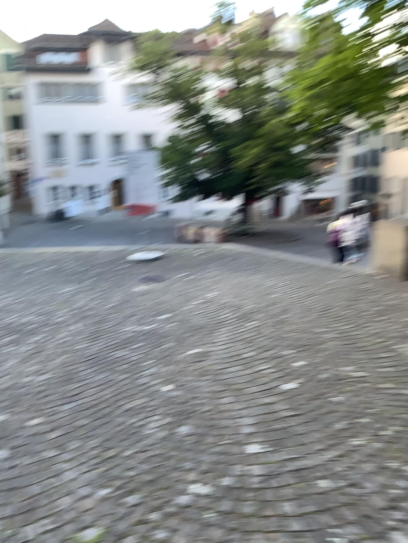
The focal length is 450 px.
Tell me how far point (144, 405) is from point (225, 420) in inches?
22.3

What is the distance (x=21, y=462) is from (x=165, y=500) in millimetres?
842

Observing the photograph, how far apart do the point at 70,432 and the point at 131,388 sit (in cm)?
67

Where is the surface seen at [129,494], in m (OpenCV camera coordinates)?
(-0.32, 1.01, 1.99)

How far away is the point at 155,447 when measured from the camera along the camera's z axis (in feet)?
7.81

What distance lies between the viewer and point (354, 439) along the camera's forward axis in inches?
94.9

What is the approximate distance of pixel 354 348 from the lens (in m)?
3.93

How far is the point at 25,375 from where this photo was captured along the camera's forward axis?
11.5ft

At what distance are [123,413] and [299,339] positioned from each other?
1.98 m

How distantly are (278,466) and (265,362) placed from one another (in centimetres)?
147

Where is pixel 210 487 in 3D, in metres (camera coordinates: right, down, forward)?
(0.03, 1.00, 2.02)

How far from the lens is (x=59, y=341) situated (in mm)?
4363

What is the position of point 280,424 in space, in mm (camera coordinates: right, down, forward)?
(447, 918, 2600)

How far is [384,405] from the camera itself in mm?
2820

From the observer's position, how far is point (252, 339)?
424cm

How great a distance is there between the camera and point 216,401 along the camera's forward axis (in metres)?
2.95

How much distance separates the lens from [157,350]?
401 cm
